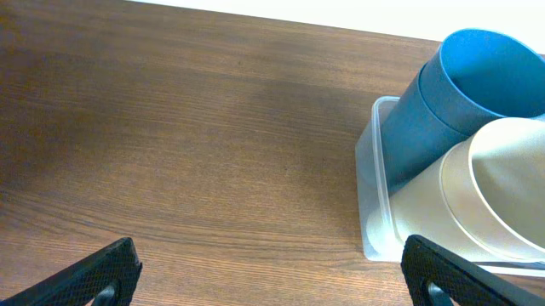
The blue cup at (483, 73) sits 278 mm from the gripper's fingertips.
